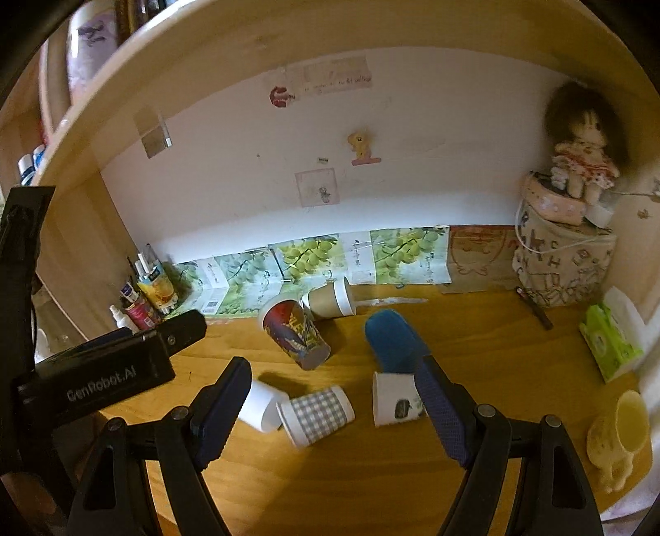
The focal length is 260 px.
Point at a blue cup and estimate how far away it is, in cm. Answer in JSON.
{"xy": [394, 340], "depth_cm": 33.4}
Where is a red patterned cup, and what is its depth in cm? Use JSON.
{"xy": [294, 332], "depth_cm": 37.2}
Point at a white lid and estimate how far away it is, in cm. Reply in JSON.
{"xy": [344, 297], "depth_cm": 41.4}
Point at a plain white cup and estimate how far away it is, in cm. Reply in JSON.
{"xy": [261, 404], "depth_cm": 29.7}
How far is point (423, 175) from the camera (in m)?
0.38
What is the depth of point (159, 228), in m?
0.51
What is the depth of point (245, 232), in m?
0.50
